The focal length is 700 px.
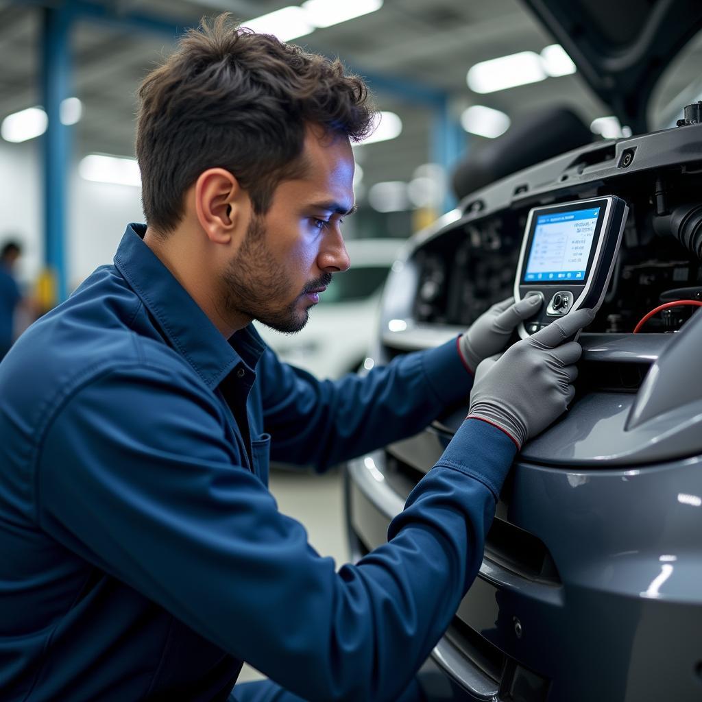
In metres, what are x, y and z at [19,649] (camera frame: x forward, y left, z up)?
(0.90, 0.42, -0.38)

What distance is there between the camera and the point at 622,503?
0.84 m

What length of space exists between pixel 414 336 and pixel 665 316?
684 mm

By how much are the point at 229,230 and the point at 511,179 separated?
71 cm

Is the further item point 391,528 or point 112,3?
point 112,3

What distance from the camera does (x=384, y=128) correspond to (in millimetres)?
12633

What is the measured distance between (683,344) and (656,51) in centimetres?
139

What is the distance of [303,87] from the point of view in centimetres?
102

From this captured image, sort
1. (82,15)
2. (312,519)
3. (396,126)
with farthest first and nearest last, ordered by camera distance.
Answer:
(396,126) > (82,15) > (312,519)

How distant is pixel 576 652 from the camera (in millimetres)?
867

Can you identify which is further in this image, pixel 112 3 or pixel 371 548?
pixel 112 3

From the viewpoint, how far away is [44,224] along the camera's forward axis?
22.3 ft

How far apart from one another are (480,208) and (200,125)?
2.49 feet

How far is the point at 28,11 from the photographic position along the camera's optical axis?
298 inches

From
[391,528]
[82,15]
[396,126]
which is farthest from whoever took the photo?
[396,126]

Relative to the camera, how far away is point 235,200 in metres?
1.00

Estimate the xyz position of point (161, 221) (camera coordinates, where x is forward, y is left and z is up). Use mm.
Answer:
(1078, 290, 199)

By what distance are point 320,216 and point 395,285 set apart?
894mm

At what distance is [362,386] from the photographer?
156cm

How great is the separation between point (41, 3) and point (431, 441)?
7.04m

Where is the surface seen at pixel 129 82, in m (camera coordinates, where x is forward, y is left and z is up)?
(10.09, 3.17, 3.85)

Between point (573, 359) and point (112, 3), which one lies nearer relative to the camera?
point (573, 359)

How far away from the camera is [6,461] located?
87 centimetres
